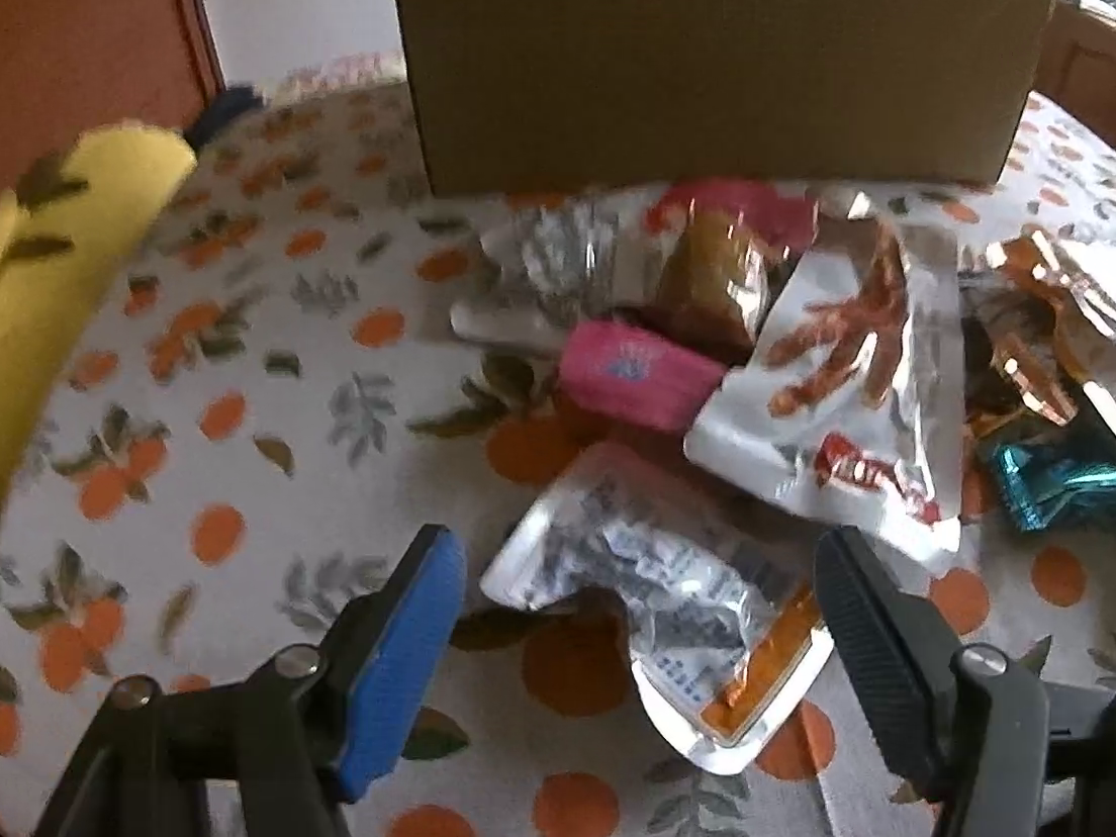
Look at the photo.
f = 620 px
- If I put my fingers on the left side of the white chicken-feet packet at (850, 383), from the camera's view, are they between the white chicken-feet packet at (850, 383) and the pink packet at (638, 373)?
- Yes
- Sweeping a vertical line from the image's left edge toward its right, would it reach the orange strip at (763, 670) before the teal wrapper at (1067, 484)?
- Yes
- If the image were flipped only top to bottom, which side of the white chicken-feet packet at (850, 383) would the pink packet at (638, 373) be on, left or right?
- Left
- A horizontal line sweeps down the photo from the top edge. Which of the teal wrapper at (1067, 484) or the orange strip at (763, 670) does it touch first?
- The teal wrapper
- With y pointing up, when moving the mouse from the orange strip at (763, 670) to the pink packet at (638, 373), is the vertical offset positive or negative?
- Positive
